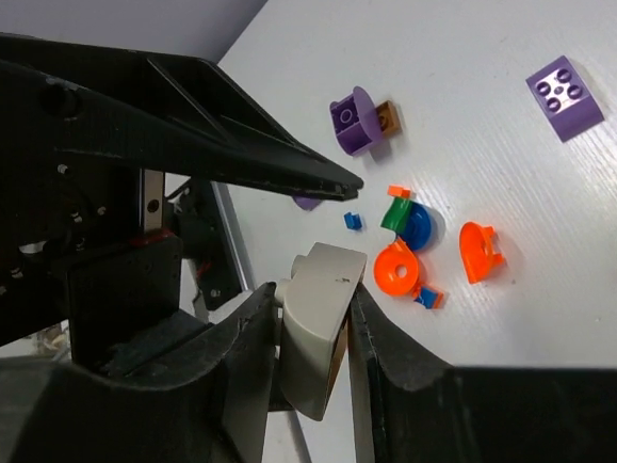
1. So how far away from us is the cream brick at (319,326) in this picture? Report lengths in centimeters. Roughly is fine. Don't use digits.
Twelve centimetres
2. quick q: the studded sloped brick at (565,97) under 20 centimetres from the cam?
No
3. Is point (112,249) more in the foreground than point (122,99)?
No
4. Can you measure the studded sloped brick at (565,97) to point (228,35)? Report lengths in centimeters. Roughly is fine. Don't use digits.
Fifty-four centimetres
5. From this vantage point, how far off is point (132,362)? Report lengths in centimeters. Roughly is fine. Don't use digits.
Sixteen centimetres
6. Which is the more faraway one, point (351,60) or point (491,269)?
Point (351,60)
